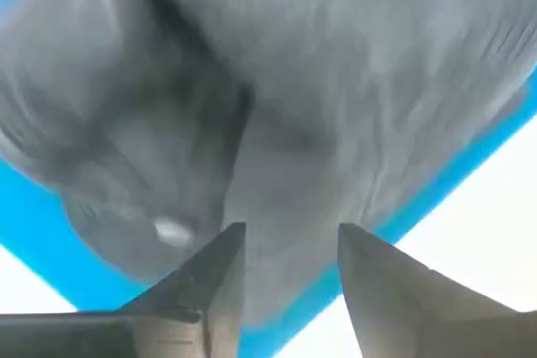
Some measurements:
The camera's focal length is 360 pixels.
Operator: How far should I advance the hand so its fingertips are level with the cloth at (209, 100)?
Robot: I'd say 7.5 cm.
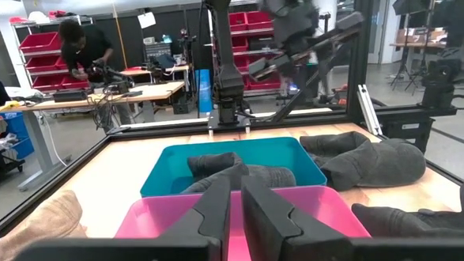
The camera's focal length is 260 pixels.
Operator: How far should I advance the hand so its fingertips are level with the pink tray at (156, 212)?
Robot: I'd say 19.9 cm.
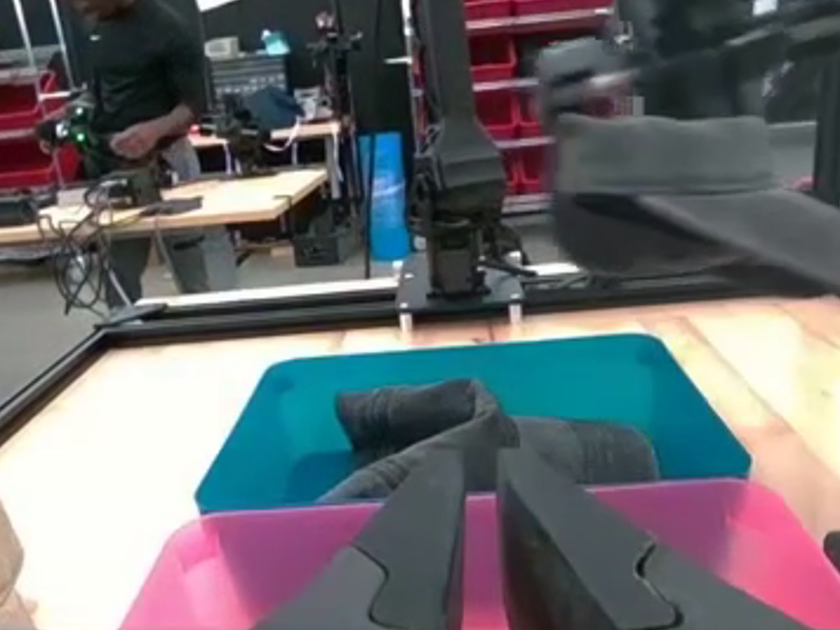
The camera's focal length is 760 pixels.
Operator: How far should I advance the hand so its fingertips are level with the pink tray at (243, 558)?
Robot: I'd say 19.9 cm.
